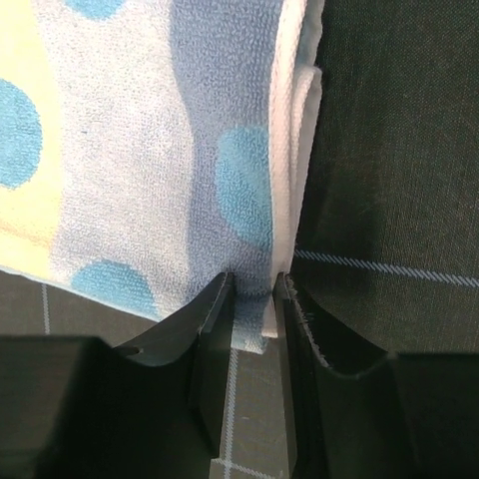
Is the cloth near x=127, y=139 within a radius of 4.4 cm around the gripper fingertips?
no
